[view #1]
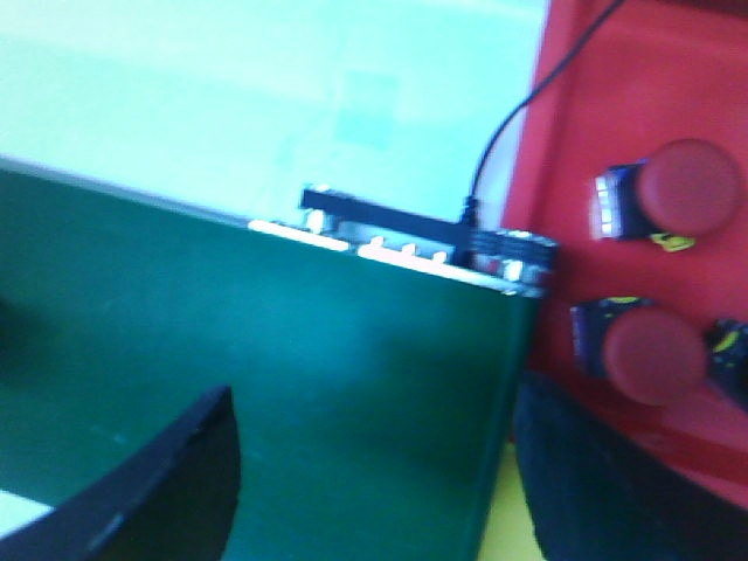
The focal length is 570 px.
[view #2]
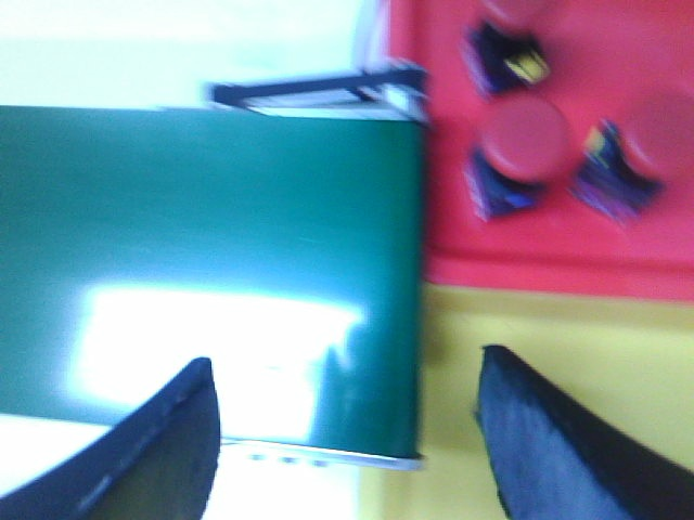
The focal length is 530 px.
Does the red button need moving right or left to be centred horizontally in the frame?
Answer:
left
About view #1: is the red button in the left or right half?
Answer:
right
